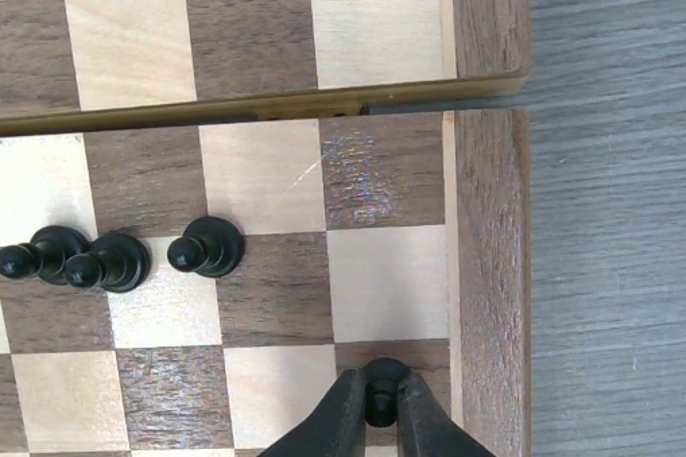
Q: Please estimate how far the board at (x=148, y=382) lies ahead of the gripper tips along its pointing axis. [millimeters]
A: Roughly 7 millimeters
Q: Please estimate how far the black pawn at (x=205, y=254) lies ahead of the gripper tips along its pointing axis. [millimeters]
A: Roughly 19 millimeters
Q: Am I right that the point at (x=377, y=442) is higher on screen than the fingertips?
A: Nope
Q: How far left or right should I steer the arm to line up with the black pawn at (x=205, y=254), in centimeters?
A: Left 4.1 centimeters
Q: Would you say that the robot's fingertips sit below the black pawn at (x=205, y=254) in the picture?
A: Yep
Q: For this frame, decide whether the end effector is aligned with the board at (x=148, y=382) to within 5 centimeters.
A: Nope
